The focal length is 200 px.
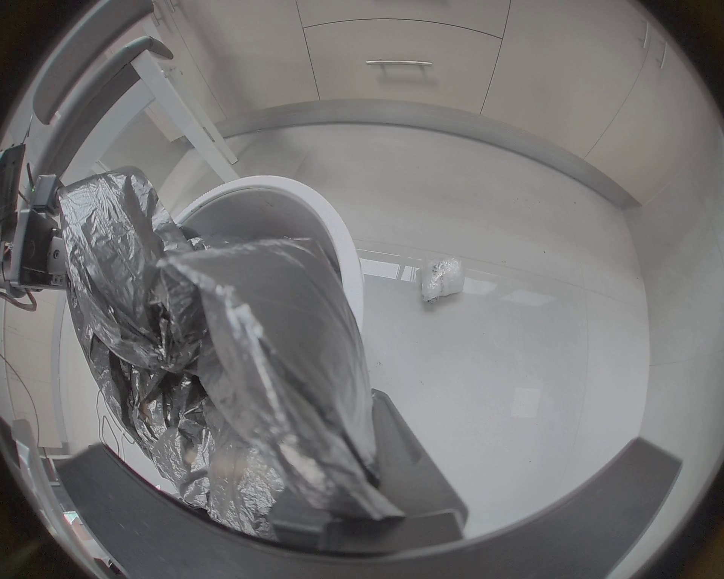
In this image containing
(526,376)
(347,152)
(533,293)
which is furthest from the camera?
(347,152)

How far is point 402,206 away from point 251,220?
1.107ft

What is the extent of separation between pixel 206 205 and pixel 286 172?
1.426 feet

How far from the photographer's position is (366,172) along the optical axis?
0.45 m

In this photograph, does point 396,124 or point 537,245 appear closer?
point 537,245

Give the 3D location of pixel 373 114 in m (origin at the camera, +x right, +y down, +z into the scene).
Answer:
(0.034, -0.552, 0.487)

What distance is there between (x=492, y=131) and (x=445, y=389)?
0.71 meters

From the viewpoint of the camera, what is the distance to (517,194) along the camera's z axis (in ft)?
1.32

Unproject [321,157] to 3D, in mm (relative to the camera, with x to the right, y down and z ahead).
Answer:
(-117, -378, 486)

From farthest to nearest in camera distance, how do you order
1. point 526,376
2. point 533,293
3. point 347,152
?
point 347,152 > point 533,293 > point 526,376

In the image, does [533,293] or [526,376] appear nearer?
[526,376]

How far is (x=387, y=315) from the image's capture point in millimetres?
346

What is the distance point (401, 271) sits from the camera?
367 mm

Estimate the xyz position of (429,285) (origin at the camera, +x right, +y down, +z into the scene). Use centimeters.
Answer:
(11.0, -0.7, 31.0)

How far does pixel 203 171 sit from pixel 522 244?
104.6 centimetres

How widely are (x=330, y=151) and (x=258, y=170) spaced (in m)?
0.23

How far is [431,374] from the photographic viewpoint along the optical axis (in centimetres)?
30.9

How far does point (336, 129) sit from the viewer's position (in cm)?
52.5

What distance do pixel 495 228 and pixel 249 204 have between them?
466 millimetres

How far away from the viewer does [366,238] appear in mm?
393

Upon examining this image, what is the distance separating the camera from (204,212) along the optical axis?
13.9 centimetres

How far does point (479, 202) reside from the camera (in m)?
0.40

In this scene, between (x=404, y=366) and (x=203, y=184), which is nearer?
(x=404, y=366)
